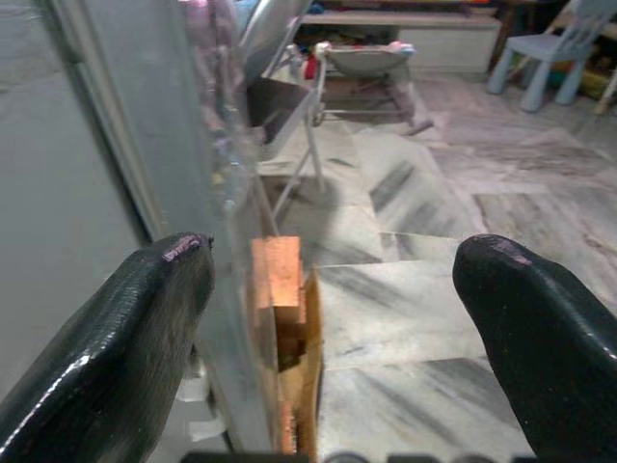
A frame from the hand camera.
Need the camera-distance difference: pixel x=388, y=246 minus pixel x=318, y=443. Give it in centimeters. A rough figure will do. Answer in JSON.
Answer:
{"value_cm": 40}
Is pixel x=322, y=407 out past 47 cm from the camera? Answer in JSON.
Answer:
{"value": true}
Is it more than 10 cm from the camera to pixel x=133, y=261? Answer in JSON.
Answer:
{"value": false}
How far is pixel x=406, y=280 from me, looking through this camera, in centimeters? A rough figure will do. Answer in JSON.
Answer:
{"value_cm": 108}
Could you estimate how far pixel x=89, y=352 is from the camera, in centimeters? A rough figure will do. Answer in JSON.
Answer:
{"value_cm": 6}
Depth estimate for pixel x=394, y=403, please. Give it in centimeters. A rough figure will do. Answer in JSON.
Answer:
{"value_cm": 84}
